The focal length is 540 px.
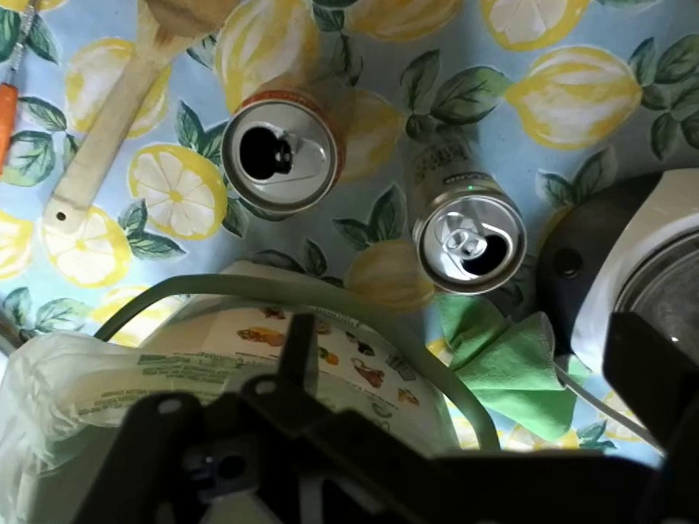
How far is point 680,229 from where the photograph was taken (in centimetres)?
36.1

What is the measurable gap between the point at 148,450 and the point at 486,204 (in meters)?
0.20

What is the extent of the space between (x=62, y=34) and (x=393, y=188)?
0.25 m

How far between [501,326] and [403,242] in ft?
0.34

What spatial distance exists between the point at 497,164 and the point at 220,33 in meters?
0.21

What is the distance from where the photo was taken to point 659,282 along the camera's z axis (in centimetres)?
37.2

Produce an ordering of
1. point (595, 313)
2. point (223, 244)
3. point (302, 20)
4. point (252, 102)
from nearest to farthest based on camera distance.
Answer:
point (252, 102) → point (302, 20) → point (595, 313) → point (223, 244)

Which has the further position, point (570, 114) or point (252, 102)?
point (570, 114)

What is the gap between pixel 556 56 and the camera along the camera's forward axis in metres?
0.36

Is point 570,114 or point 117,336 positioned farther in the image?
point 117,336

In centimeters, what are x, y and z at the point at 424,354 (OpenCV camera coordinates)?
(5.3, 6.6, 37.9)

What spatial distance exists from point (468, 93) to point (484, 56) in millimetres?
26

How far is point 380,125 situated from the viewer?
389 mm

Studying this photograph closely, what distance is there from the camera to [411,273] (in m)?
0.44

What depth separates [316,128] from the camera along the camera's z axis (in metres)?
0.24

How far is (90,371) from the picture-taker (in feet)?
0.86

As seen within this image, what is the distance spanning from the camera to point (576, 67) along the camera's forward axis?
1.196ft

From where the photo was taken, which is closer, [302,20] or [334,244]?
[302,20]

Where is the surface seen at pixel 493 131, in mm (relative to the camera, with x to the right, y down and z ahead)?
(103, -94, 386)

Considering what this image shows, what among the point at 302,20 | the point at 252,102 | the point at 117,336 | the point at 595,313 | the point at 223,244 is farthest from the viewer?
the point at 117,336

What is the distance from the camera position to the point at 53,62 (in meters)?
0.39

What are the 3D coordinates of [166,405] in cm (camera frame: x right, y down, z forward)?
(-3.6, 2.8, 10.7)

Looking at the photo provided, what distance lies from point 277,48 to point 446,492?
0.35 m
